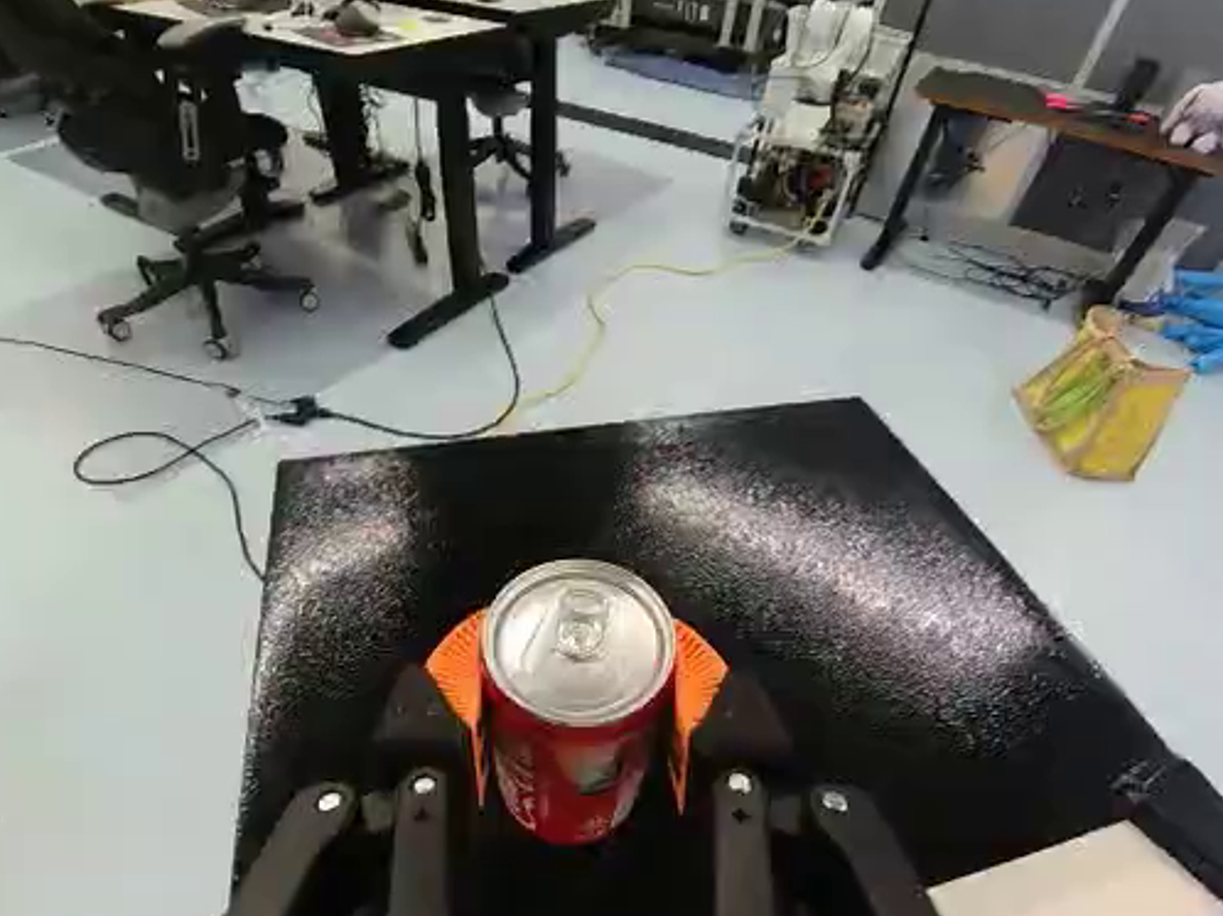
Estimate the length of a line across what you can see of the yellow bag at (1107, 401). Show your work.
Physical size ~ 38.3 cm
Edge pixels: (1060, 357), (1153, 445)
Size in the image = sqrt((1153 - 1060)**2 + (445 - 357)**2) = 128 px
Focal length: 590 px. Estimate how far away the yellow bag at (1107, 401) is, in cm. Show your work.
Distance from the camera = focal length * physical size / size in the image = 590 * 38.3 / 128 = 176.5 cm
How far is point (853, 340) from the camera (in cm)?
216.3
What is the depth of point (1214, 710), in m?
1.25
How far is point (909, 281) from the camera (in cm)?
251.4
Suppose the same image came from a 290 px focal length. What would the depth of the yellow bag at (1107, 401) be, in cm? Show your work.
Distance from the camera = focal length * physical size / size in the image = 290 * 38.3 / 128 = 86.8 cm
